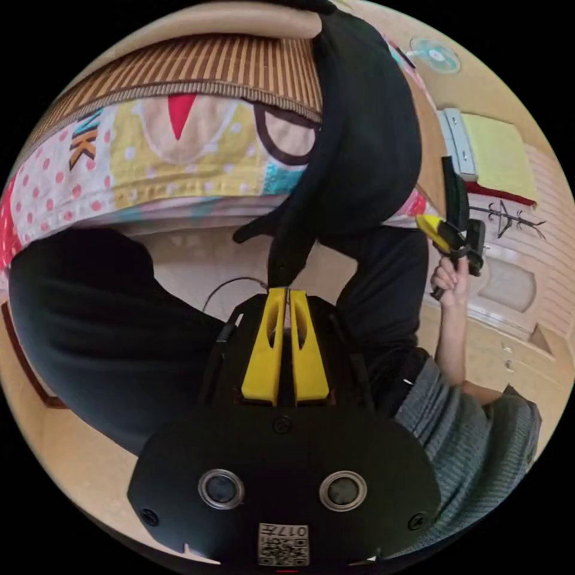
The actual distance between point (253, 194) and point (327, 354) is close to 14 centimetres.
Relative to the camera, point (244, 155) sits at a depth of 11 centimetres.
Looking at point (327, 354) and point (267, 205), what sits nearer the lens is point (327, 354).
Between point (225, 193) and point (309, 394), the nearer to the camera turns out to be point (309, 394).
